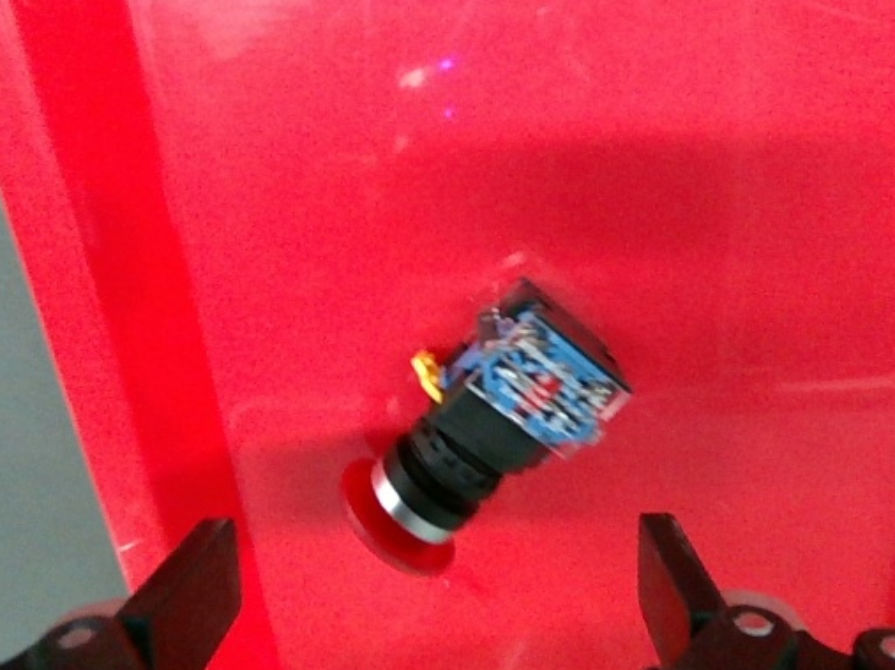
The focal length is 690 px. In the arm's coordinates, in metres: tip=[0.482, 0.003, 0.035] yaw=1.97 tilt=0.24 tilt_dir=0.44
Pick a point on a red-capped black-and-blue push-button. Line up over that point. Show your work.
Red-capped black-and-blue push-button: pixel (505, 401)
Where the gripper would land: (442, 531)
Error right in the image: about 0.016 m
Error up in the image: about 0.037 m
Image right, in the arm's axes = (cos(yaw), sin(yaw)) = (cos(1.97), sin(1.97)) = (-0.389, 0.921)
Image up, in the arm's axes = (-sin(yaw), cos(yaw)) = (-0.921, -0.389)
Move = error right * image right + error up * image up = 0.016 * (-0.389, 0.921) + 0.037 * (-0.921, -0.389) = (-0.040, 0.000) m
New position = tip + move = (0.482, 0.003) + (-0.040, 0.000) = (0.442, 0.003) m
Length of the move = sqrt((-0.040)^2 + 0.000^2) = 0.040 m
Lined up already (within 0.02 m)? 0.040 >= 0.02, so no
